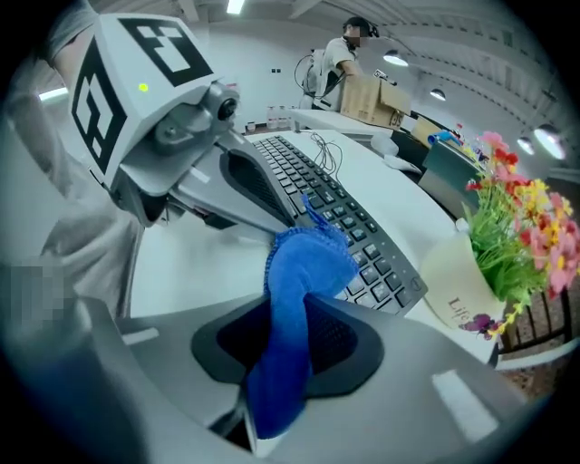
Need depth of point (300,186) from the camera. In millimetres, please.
about 198 mm

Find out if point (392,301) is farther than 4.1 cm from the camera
yes

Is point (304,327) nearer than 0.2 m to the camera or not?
yes

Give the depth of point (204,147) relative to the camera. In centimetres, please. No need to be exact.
about 7 cm

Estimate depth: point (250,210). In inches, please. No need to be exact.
about 4 in

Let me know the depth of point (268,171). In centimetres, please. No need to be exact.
about 12 cm

